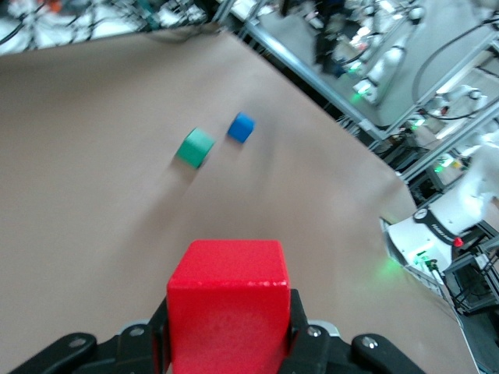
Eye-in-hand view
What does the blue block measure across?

The span of the blue block from edge to edge is 2 in.

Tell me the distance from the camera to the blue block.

In camera coordinates, the blue block has a depth of 29 in.

